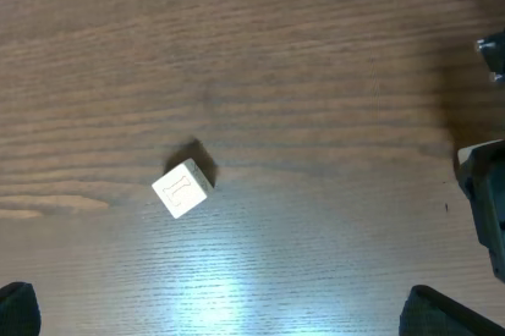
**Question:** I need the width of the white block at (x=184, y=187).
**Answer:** 34 millimetres

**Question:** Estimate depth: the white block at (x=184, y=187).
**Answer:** 281 millimetres

